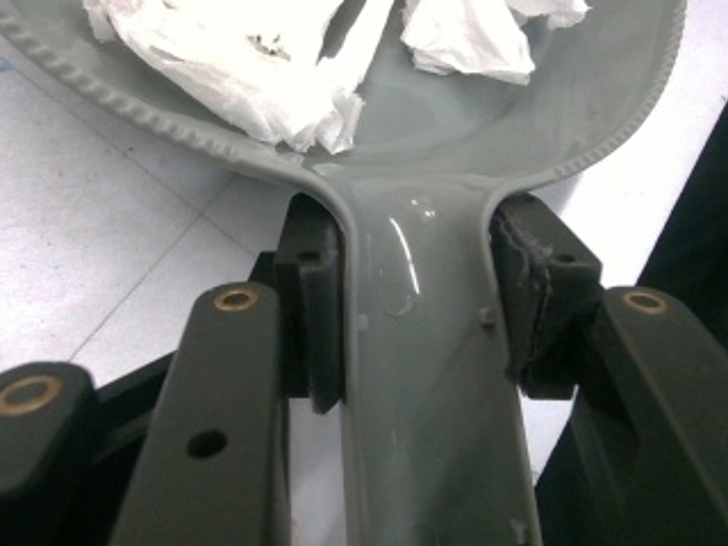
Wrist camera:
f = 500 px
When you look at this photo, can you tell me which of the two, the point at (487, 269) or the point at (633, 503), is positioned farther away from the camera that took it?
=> the point at (487, 269)
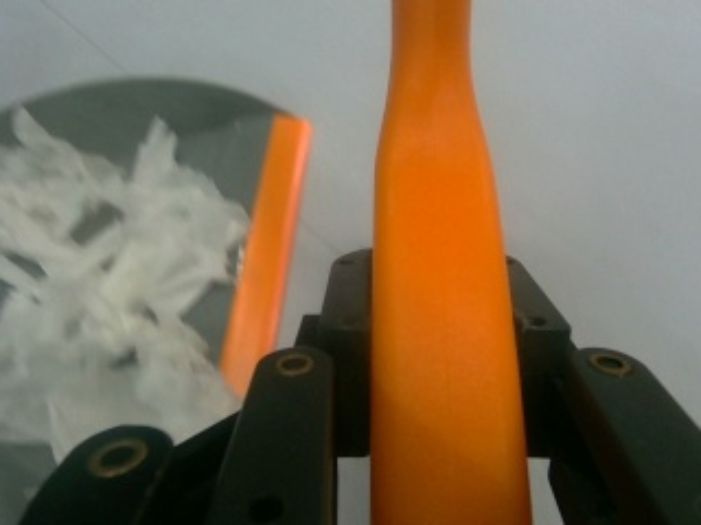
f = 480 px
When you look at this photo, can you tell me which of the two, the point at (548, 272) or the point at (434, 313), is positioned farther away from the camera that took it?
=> the point at (548, 272)
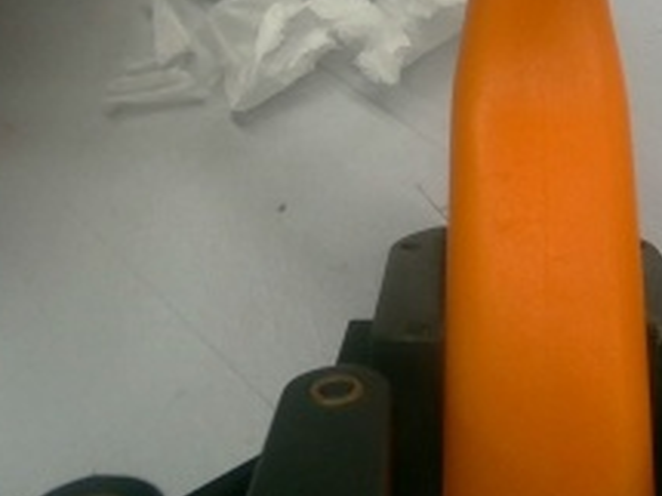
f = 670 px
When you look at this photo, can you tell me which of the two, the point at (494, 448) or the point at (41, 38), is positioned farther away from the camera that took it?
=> the point at (41, 38)
